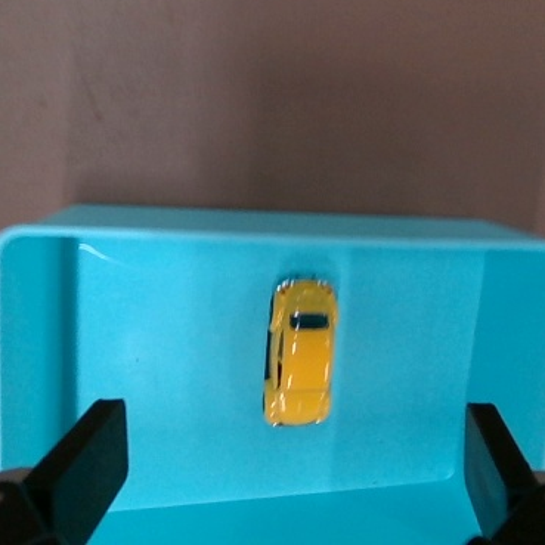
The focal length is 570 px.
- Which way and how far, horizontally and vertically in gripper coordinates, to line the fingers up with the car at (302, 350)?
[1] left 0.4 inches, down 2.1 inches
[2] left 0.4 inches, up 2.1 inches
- 1
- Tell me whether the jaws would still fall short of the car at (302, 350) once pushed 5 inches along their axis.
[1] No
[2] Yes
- 2
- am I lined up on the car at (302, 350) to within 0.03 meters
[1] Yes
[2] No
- 2
